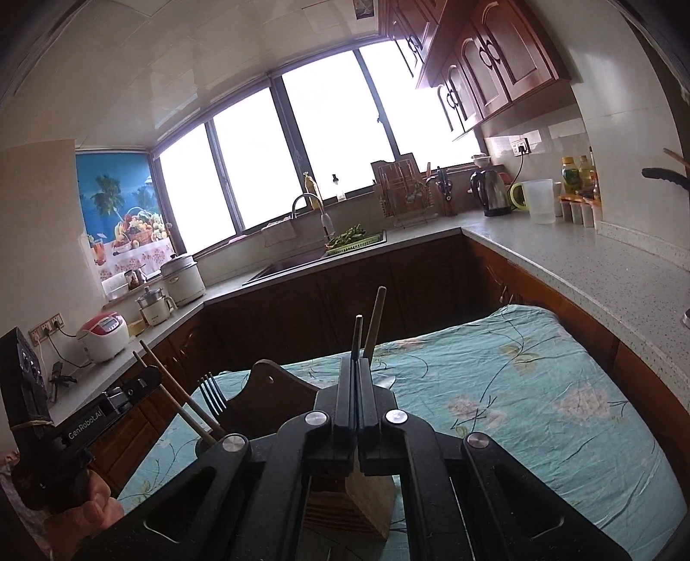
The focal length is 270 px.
The camera is separated from the spot at pixel [326, 123] by 58 inches.
The camera is separated from the spot at pixel [487, 368] by 13 inches.
The camera is separated from the spot at pixel [525, 278] by 21 inches.
The camera is separated from the spot at pixel [452, 109] by 44 inches.
The camera is separated from the spot at pixel [349, 121] by 57 inches.
The camera is separated from the spot at pixel [312, 294] by 46 inches.
